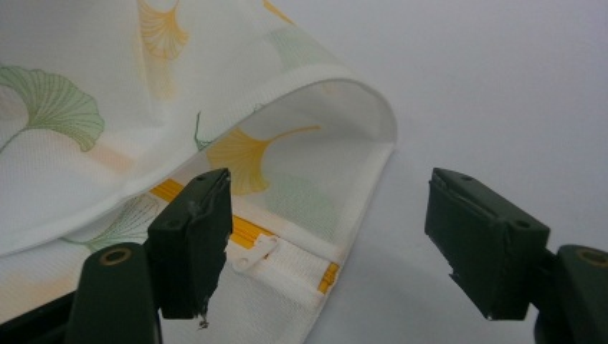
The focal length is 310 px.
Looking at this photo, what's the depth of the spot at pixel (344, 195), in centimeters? 15.4 cm
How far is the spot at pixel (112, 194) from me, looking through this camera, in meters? 0.157 m
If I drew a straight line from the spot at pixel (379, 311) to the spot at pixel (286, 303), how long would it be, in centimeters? 3.9 cm
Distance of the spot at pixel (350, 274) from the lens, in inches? 5.4 in
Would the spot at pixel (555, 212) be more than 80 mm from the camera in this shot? Yes
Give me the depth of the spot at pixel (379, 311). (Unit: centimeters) 12.9 cm
